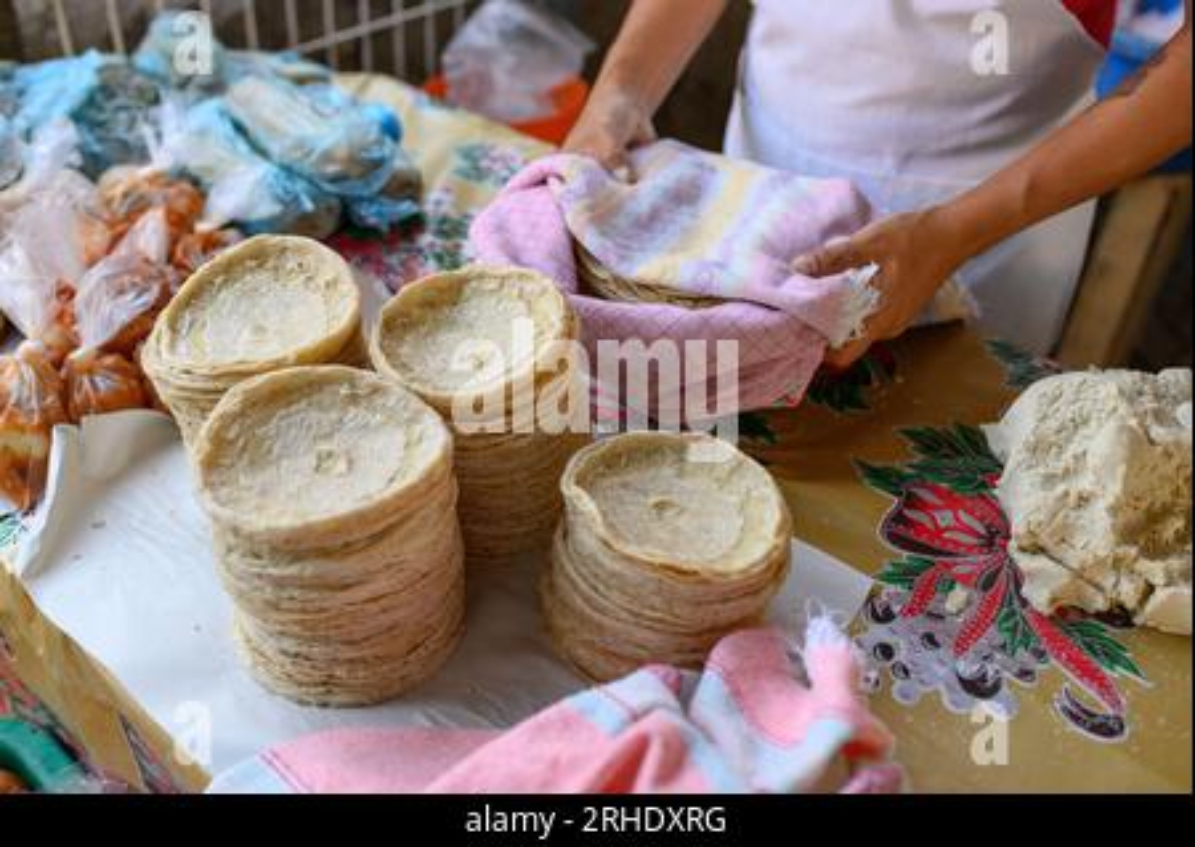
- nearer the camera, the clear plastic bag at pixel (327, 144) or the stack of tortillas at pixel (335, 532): The stack of tortillas
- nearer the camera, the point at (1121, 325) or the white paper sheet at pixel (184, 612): The white paper sheet at pixel (184, 612)
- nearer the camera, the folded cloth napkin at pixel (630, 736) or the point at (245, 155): The folded cloth napkin at pixel (630, 736)
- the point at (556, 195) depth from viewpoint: 111.6 cm
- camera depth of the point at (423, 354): 99.9 cm
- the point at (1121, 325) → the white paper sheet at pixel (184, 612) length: 109.3 cm
